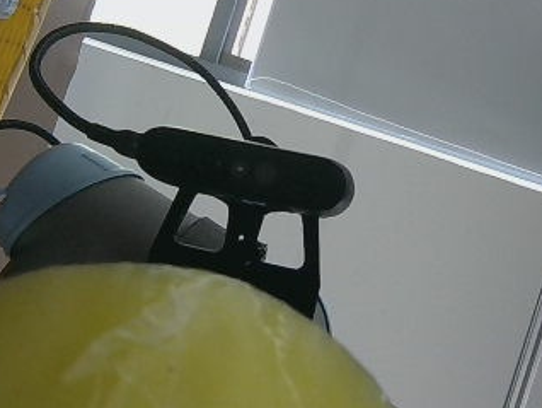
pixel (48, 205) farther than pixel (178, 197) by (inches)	4.2
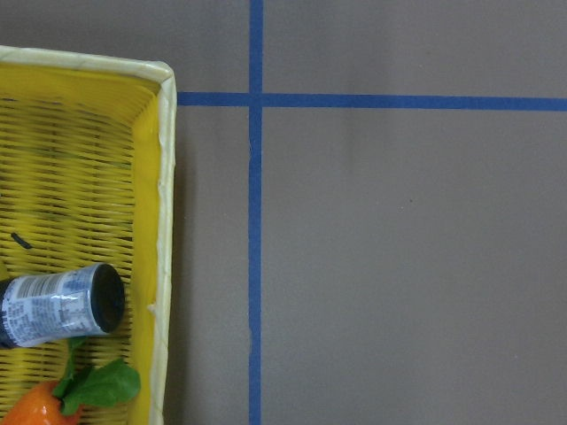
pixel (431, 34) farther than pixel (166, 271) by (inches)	2.7
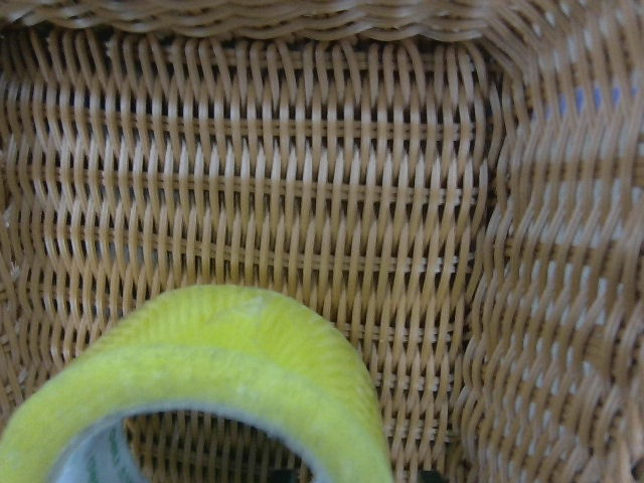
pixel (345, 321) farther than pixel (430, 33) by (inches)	1.2
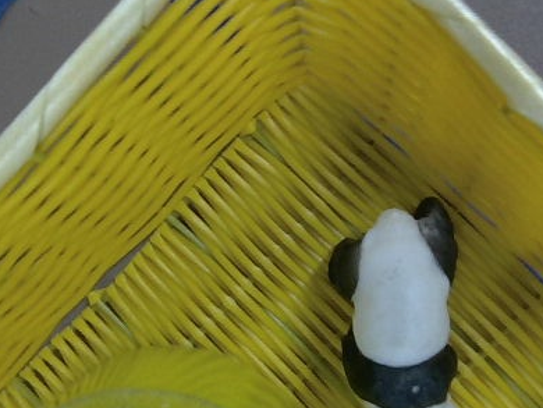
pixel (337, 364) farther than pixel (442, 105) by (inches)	1.3
